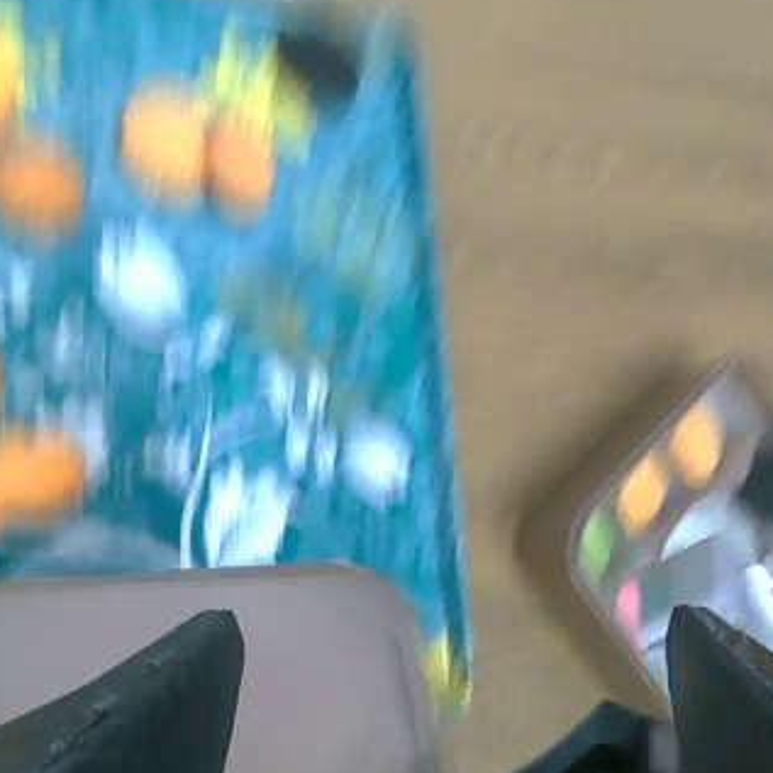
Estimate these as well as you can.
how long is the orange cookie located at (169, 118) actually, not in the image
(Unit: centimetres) 5.6
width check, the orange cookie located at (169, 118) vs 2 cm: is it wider yes
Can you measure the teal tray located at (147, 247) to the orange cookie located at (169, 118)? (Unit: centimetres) 6.2
